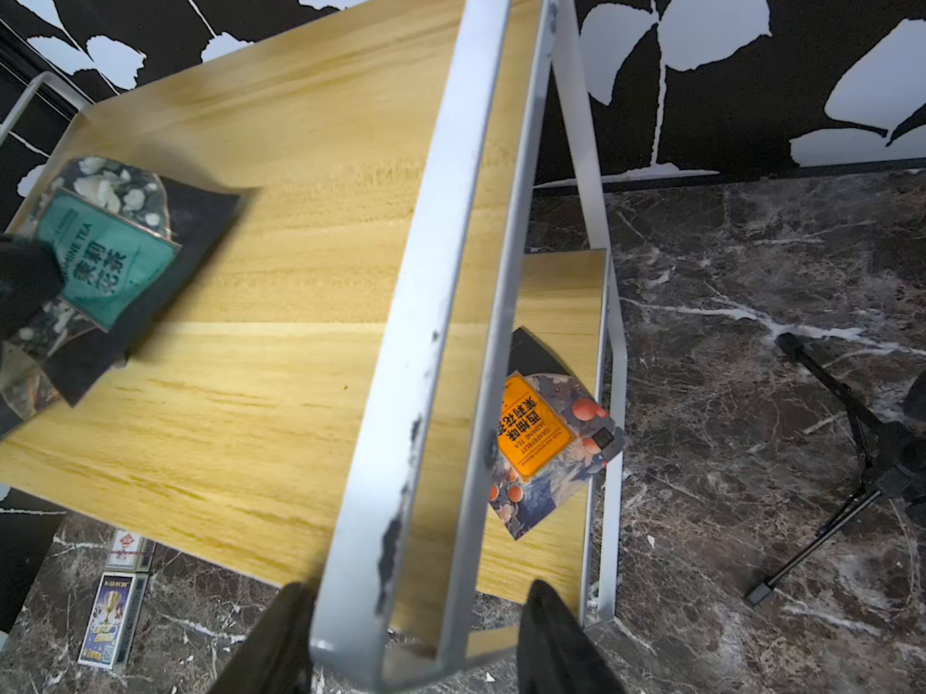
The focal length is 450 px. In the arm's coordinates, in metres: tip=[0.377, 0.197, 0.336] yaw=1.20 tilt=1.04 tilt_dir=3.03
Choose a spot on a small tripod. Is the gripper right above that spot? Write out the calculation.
Small tripod: pixel (912, 466)
Spot straight below the gripper: (413, 597)
Gap right in the picture ≈ 0.194 m
Gap up in the picture ≈ 0.065 m
Picture right, in the arm's axes = (cos(yaw), sin(yaw)) = (cos(1.20), sin(1.20)) = (0.362, 0.932)
Picture up, in the arm's axes = (-sin(yaw), cos(yaw)) = (-0.932, 0.362)
Move = gap right * picture right + gap up * picture up = 0.194 * (0.362, 0.932) + 0.065 * (-0.932, 0.362) = (0.010, 0.204) m
Target = tip + move = (0.377, 0.197) + (0.010, 0.204) = (0.387, 0.401) m
Length of the move = sqrt(0.010^2 + 0.204^2) = 0.204 m
Lined up (within 0.02 m)? 0.204 >= 0.02, so no
